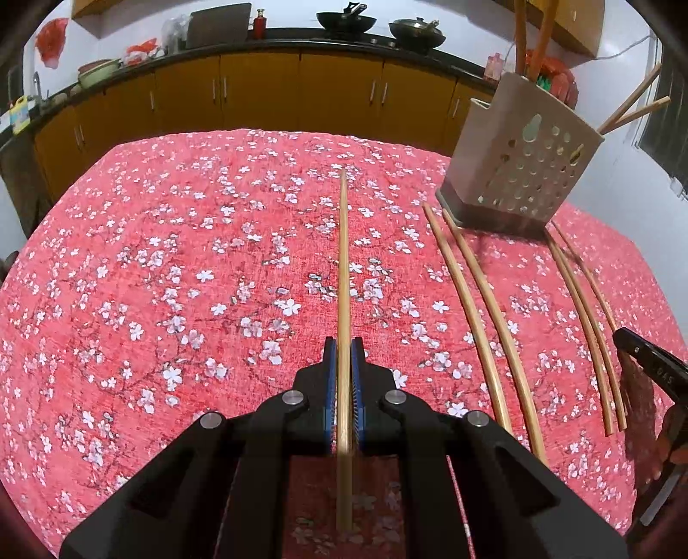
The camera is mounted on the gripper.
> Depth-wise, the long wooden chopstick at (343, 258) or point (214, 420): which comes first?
point (214, 420)
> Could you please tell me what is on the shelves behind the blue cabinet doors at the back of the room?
The cabinet doors at the back are brown rather than blue, and they are shut, so nothing inside can be seen.
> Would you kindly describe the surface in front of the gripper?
It is a table covered with a pinkish-red cloth that has a pattern of small white flowers.
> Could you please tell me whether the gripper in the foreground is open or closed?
Closed around a wooden stick
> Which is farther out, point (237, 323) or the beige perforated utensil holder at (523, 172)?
beige perforated utensil holder at (523, 172)
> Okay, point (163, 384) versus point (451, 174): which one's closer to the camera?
point (163, 384)
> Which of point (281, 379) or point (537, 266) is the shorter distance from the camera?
point (281, 379)
